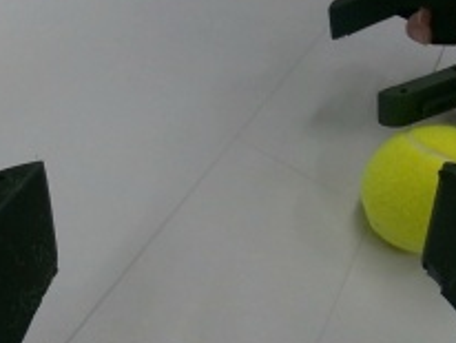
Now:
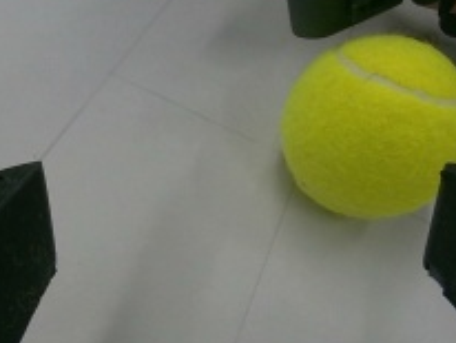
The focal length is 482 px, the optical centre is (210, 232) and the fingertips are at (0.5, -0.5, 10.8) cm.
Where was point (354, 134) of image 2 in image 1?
[418, 189]
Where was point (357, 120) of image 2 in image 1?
[419, 180]
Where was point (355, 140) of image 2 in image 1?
[418, 193]
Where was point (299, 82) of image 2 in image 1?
[378, 153]
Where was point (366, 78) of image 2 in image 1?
[427, 152]
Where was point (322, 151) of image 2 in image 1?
[393, 200]
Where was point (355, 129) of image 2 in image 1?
[418, 186]
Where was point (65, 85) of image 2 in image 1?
[200, 147]
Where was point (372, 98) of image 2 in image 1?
[431, 166]
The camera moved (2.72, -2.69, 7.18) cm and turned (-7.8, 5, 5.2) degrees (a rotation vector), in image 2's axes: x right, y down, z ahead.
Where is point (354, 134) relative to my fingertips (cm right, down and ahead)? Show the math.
In image 1: (418, 189)
Lens distortion: small
Corrected for the turn = (418, 189) rotated by (7.8, -5, -5.2) degrees = (366, 107)
Disparity in y = 107 - 134 = -27 px
Pixels from centre = 107 - 232 = -125 px
Depth = (focal length * move down - pixels from centre * move ahead) / disparity = (482 * (-2.69) - (-125) * 7.18) / (-27) = (-1296.58 - (-897.5)) / (-27) = -399.08 / (-27) = 14.8 cm
Right of the camera = (x - centre x) * depth / focal length = (354 - 210) * 14.8 / 482 = 4.4 cm
Down from the camera = (y - centre y) * depth / focal length = (134 - 232) * 14.8 / 482 = -3.0 cm
Offset = (right, down, depth) - fingertips = (4.4, -3.0, 14.8) - (0.5, -0.5, 10.8) = (3.9, -2.5, 4.0) cm
If I closed now, would that point be between the fingertips? no
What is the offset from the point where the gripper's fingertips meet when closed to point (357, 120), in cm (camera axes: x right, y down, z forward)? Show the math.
In image 1: (419, 180)
Lens distortion: small
Corrected for the turn = (419, 180) rotated by (7.8, -5, -5.2) degrees = (367, 98)
Disparity in y = 98 - 120 = -22 px
Pixels from centre = 98 - 232 = -134 px
Depth = (focal length * move down - pixels from centre * move ahead) / disparity = (482 * (-2.69) - (-134) * 7.18) / (-22) = (-1296.58 - (-962.12)) / (-22) = -334.46 / (-22) = 15.2 cm
Right of the camera = (x - centre x) * depth / focal length = (357 - 210) * 15.2 / 482 = 4.6 cm
Down from the camera = (y - centre y) * depth / focal length = (120 - 232) * 15.2 / 482 = -3.5 cm
Offset = (right, down, depth) - fingertips = (4.6, -3.5, 15.2) - (0.5, -0.5, 10.8) = (4.1, -3.0, 4.4) cm
If I closed now, would that point be between the fingertips? no
